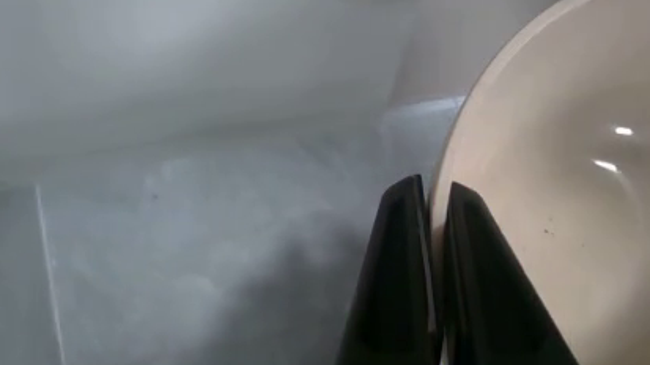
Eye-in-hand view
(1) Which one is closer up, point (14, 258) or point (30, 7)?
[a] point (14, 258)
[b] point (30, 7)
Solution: b
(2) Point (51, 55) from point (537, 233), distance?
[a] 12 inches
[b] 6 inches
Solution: a
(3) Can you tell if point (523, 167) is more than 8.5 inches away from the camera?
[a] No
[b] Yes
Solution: a
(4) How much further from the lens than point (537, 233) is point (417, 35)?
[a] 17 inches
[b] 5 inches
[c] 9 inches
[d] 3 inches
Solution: c
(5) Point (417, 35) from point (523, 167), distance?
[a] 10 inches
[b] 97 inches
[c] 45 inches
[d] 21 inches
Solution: a
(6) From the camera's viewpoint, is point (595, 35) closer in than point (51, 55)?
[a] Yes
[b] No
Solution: a
